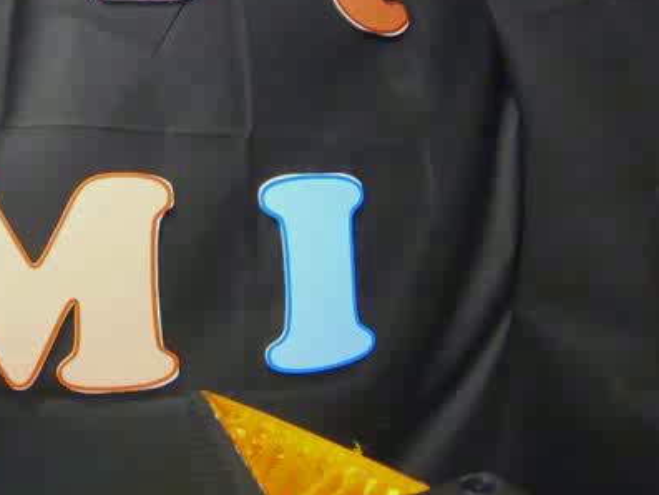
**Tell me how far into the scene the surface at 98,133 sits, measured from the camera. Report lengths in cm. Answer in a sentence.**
Relative to the camera, the surface at 98,133 sits at a depth of 59.6 cm.

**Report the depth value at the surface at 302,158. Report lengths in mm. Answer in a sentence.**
The camera is separated from the surface at 302,158 by 745 mm.

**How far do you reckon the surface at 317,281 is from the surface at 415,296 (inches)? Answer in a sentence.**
Measured point to point, the surface at 317,281 and the surface at 415,296 are 7.2 in apart.

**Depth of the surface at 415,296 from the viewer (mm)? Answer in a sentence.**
Relative to the camera, the surface at 415,296 sits at a depth of 818 mm.

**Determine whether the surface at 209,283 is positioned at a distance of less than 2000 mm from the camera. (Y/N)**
Y.

